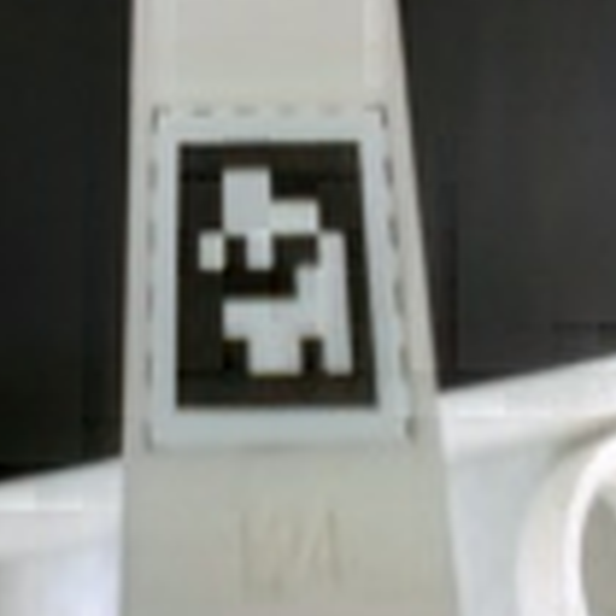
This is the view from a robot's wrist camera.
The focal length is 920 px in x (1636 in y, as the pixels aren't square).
Please report the distance between the lens and the spot at x=79, y=425.

Around 21.1 centimeters

Please report the distance between the lens and the spot at x=530, y=143.

Around 23.9 centimeters

Please report the distance between the lens and the spot at x=61, y=85.

Around 22.0 centimeters

